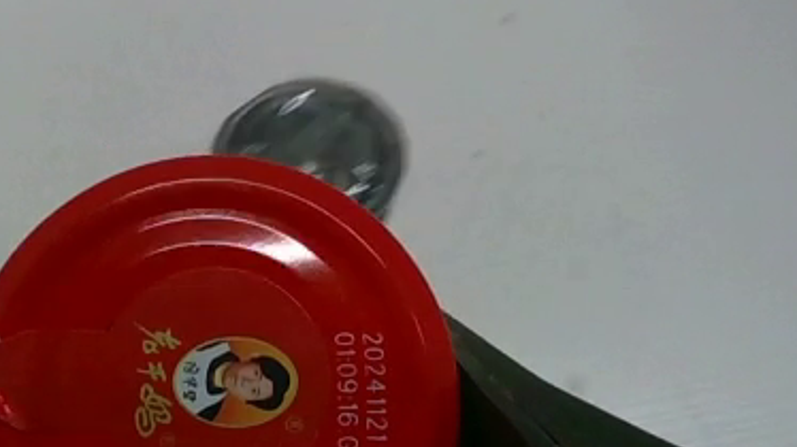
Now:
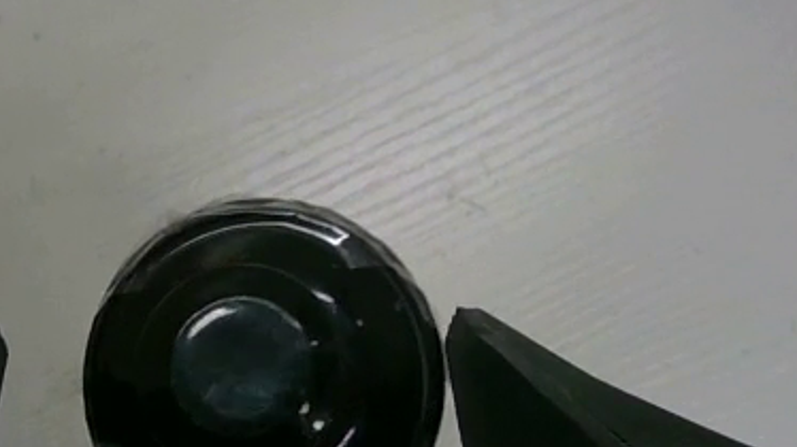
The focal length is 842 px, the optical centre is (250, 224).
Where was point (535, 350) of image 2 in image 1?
on the gripper
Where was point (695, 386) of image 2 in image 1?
out of view
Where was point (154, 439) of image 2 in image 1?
out of view
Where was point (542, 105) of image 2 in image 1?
out of view
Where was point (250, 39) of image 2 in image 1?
out of view
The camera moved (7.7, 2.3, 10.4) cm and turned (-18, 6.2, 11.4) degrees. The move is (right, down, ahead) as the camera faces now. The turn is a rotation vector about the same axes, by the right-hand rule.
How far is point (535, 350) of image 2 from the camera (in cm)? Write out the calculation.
Match in image 1: it moves with the camera, so can't triangulate
Estimated depth ≈ 12.1 cm
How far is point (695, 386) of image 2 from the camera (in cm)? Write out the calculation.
Match in image 1: out of view, so can't triangulate
Estimated depth ≈ 22.5 cm
